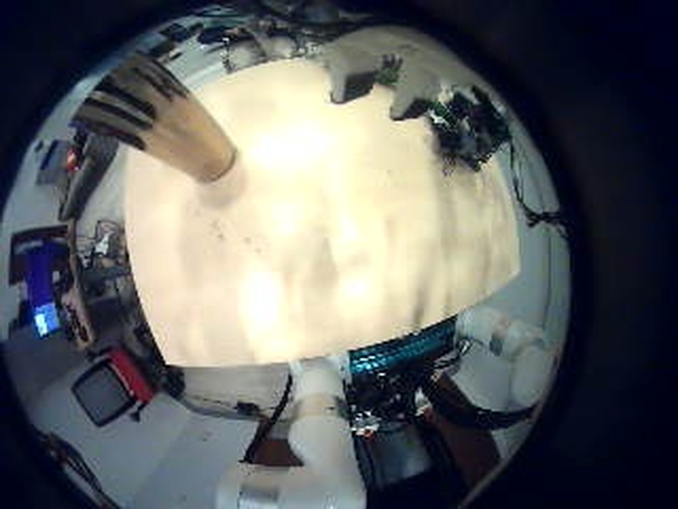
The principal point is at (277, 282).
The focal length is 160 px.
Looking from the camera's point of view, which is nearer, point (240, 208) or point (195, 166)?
point (195, 166)

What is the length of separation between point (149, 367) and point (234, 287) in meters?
1.897

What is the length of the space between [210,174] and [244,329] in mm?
299

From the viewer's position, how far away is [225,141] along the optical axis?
198 mm

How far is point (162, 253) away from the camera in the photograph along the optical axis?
304mm

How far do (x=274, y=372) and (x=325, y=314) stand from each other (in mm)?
1118

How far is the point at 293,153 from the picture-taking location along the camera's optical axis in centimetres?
23.0

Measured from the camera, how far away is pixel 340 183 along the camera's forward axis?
230 mm

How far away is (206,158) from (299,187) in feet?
0.519

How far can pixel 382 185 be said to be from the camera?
0.218m

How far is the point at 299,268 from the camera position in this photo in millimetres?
268

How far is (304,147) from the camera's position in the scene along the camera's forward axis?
22.5 cm

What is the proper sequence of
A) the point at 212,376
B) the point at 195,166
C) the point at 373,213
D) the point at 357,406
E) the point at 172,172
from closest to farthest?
the point at 195,166, the point at 373,213, the point at 172,172, the point at 357,406, the point at 212,376

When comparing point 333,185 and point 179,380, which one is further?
point 179,380

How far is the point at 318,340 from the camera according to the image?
28.9cm

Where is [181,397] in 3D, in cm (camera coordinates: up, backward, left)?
(-140.3, -144.9, 119.7)

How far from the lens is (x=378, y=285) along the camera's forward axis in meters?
0.252

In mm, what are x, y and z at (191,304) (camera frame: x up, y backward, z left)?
(-48, -316, 191)

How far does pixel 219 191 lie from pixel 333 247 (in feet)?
0.761

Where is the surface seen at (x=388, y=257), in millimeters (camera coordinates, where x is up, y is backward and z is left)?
(43, -241, -190)

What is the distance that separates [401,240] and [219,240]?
331 mm

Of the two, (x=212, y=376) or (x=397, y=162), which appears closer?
(x=397, y=162)

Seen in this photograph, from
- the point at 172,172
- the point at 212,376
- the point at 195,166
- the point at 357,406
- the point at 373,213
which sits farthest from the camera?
the point at 212,376
